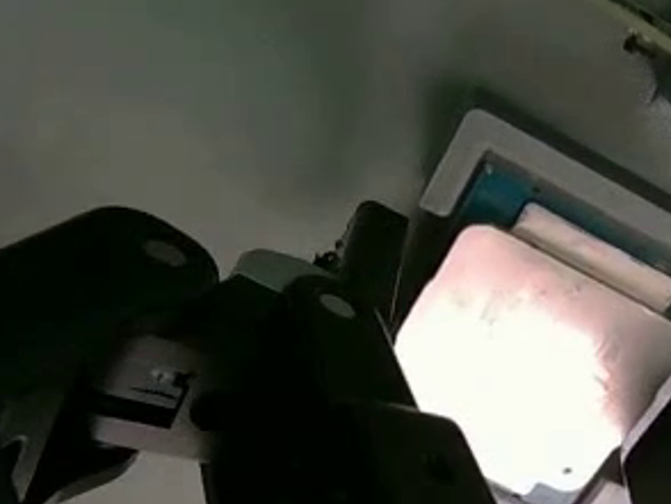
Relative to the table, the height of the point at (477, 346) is 1.8 centimeters.
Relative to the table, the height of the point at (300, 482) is 7.0 centimeters.
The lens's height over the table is 14.7 centimeters.
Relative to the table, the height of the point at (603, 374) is 1.9 centimeters.
